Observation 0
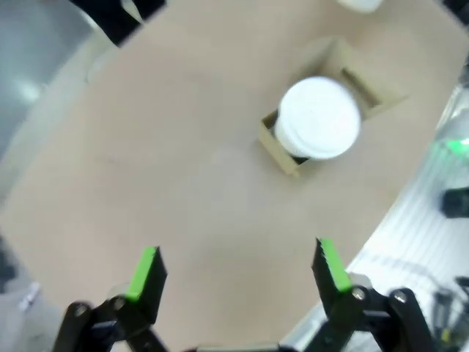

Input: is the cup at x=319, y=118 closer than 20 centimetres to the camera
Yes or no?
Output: no
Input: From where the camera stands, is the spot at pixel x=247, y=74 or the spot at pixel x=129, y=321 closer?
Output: spot at pixel x=129, y=321
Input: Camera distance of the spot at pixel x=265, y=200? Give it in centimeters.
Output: 43.2
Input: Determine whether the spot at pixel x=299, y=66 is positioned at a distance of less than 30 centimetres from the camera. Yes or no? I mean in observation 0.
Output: no
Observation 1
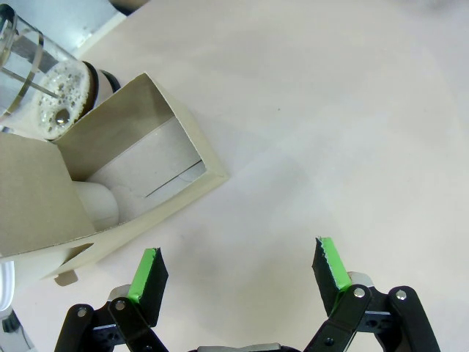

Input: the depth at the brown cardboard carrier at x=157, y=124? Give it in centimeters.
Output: 25.3
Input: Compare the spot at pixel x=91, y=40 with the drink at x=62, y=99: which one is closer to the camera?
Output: drink at x=62, y=99
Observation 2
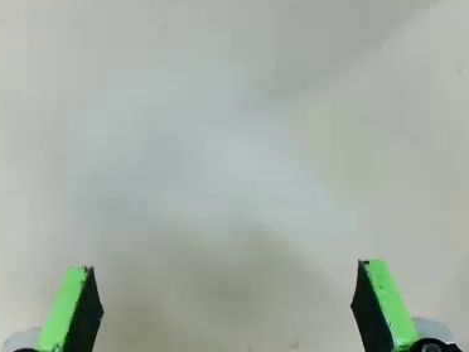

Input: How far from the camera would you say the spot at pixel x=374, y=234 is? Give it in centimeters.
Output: 27.3
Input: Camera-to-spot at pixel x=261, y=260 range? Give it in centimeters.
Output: 25.8
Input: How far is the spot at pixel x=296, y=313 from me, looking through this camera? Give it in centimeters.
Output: 26.0
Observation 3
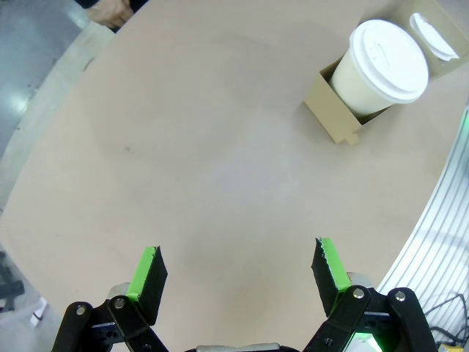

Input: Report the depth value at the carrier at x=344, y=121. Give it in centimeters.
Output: 30.4
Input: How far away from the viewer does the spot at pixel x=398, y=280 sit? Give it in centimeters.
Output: 47.7
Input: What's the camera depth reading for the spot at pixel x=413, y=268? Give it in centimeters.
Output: 48.0
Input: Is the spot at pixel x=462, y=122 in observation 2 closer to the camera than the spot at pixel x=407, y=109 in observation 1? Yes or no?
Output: no
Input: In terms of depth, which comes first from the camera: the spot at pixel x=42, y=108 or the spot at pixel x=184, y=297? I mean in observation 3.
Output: spot at pixel x=184, y=297
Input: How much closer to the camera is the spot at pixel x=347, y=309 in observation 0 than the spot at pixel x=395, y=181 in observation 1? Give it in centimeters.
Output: 14.3
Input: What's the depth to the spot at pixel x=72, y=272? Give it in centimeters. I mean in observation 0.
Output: 42.3
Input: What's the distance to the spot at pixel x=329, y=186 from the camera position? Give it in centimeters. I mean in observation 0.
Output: 43.3
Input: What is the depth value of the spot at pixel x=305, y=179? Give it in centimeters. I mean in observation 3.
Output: 36.8
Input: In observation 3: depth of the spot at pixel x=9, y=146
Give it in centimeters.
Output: 127.9
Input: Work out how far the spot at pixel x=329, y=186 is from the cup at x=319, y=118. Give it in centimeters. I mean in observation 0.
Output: 19.8
